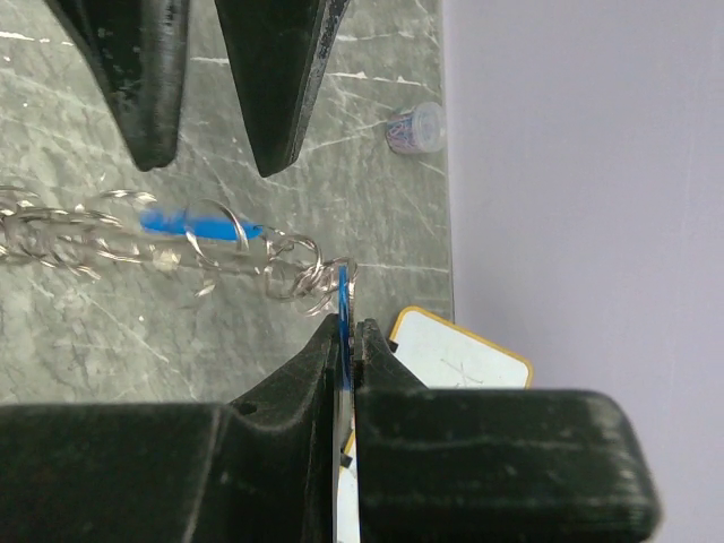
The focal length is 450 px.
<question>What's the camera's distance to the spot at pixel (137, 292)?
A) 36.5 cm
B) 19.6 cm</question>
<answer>A</answer>
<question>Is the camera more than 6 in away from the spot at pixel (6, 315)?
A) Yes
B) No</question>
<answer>A</answer>
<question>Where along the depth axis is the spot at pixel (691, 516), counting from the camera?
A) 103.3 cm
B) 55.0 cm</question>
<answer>B</answer>
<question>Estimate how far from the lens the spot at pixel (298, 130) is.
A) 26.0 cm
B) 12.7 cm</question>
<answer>B</answer>
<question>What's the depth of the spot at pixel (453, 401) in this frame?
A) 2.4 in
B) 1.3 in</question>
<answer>B</answer>
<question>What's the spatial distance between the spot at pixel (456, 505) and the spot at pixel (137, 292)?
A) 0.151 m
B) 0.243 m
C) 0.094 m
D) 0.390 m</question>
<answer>D</answer>
